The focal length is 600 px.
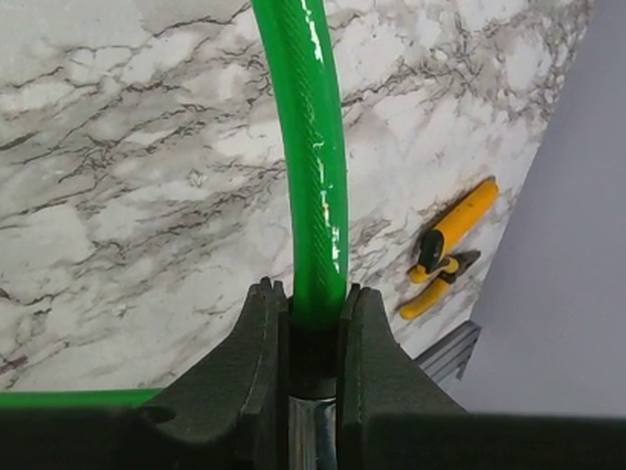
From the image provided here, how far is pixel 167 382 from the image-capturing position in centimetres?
32.8

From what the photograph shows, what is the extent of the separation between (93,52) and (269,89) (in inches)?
3.64

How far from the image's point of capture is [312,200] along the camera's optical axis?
0.395 ft

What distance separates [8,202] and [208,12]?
10.2cm

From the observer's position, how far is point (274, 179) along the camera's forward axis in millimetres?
317

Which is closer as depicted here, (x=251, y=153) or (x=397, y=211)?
(x=251, y=153)

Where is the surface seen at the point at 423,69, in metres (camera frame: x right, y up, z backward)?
(0.072, 0.108, -0.383)

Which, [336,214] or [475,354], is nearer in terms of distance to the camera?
[336,214]

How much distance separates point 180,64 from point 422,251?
313 millimetres

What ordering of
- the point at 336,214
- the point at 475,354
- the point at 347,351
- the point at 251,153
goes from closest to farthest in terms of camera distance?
the point at 347,351 → the point at 336,214 → the point at 251,153 → the point at 475,354

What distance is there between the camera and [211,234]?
0.983 ft

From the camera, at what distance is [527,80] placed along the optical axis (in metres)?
0.533

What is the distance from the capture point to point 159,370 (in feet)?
1.047

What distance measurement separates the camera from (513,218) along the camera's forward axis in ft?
2.375

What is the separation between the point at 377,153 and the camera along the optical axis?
38.8 centimetres

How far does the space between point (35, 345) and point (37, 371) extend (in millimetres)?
14

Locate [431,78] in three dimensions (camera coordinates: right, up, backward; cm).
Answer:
(8.0, 10.5, -39.6)

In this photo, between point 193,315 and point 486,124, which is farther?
point 486,124

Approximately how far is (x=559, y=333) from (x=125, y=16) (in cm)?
66.4

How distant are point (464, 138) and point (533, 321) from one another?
353 mm

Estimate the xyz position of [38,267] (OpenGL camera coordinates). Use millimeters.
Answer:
(-103, -12, -232)

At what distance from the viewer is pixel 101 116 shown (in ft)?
0.725

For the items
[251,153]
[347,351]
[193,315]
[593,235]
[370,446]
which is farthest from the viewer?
[593,235]
